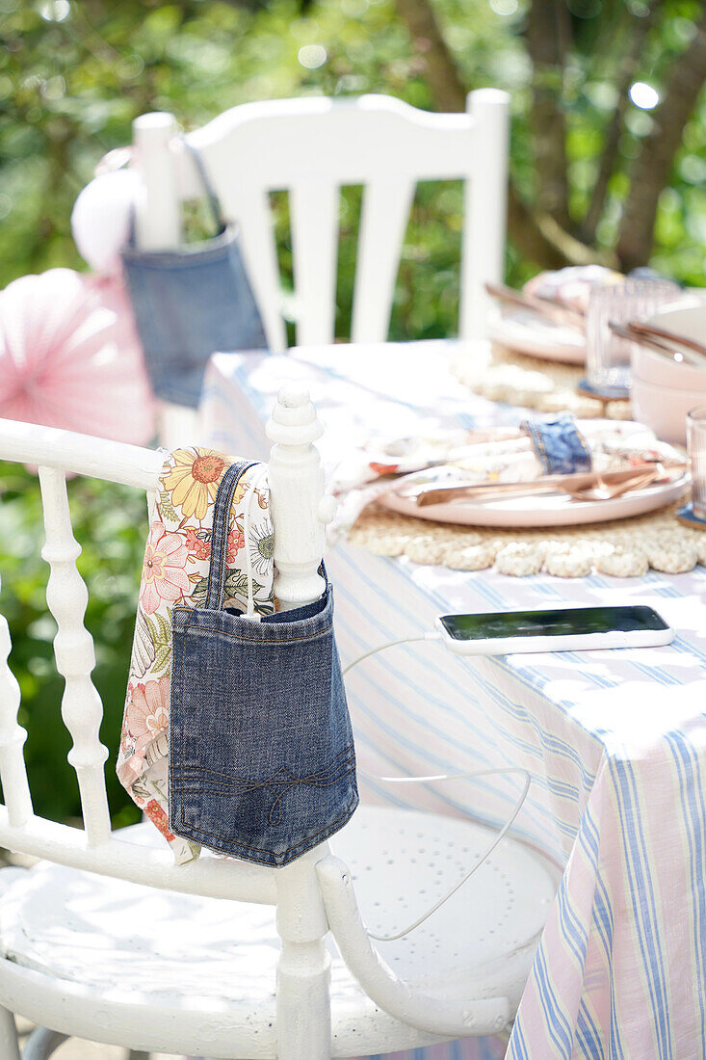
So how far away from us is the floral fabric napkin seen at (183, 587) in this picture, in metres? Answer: The floral fabric napkin seen at (183, 587) sits about 1.076 m away.
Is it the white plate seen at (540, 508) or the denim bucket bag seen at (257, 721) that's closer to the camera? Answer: Should be the denim bucket bag.
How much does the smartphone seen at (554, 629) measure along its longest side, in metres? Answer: 0.150 m or so.
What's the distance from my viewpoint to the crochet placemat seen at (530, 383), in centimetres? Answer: The crochet placemat seen at (530, 383) sits about 173.3 cm away.
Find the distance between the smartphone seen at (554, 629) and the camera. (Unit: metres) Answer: 1.215 m or so.
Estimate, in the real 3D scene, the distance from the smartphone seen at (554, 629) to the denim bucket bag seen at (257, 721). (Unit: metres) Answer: It's about 0.232 m.
